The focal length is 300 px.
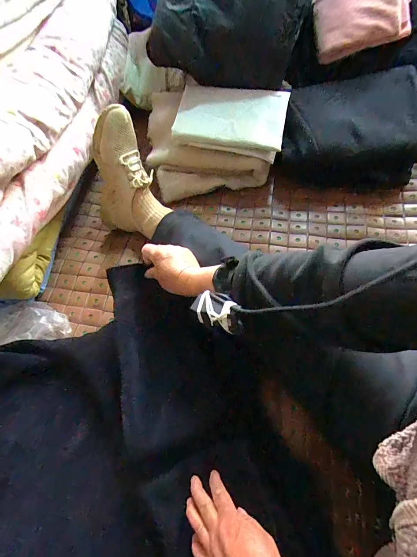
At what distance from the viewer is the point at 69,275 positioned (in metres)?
0.604

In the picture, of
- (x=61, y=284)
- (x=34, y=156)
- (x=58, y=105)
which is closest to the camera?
(x=34, y=156)

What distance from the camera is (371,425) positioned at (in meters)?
0.431

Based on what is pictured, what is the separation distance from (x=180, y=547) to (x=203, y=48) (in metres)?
0.860

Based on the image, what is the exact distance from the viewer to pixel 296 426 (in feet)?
1.489

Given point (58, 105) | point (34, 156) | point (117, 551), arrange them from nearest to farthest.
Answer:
point (117, 551)
point (34, 156)
point (58, 105)

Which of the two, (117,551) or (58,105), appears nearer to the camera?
(117,551)

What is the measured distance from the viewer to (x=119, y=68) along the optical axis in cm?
69.7

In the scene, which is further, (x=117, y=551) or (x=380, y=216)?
(x=380, y=216)

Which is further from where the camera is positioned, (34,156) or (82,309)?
(82,309)

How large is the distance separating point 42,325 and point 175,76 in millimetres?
644

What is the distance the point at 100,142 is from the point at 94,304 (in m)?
0.299

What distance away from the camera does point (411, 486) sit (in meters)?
0.223

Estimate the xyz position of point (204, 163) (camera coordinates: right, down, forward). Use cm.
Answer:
(-0.8, -24.7, 63.8)

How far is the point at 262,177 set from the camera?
25.14 inches

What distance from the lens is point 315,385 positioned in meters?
0.459

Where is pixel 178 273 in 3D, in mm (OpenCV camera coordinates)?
(-46, -7, 452)

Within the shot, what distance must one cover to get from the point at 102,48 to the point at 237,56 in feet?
0.967

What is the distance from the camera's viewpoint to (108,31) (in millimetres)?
670

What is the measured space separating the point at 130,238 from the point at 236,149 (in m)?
0.288

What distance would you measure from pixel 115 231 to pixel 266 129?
15.15 inches

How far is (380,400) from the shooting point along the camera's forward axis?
1.420 ft

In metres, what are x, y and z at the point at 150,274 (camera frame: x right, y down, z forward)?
(-0.095, -0.007, 0.487)
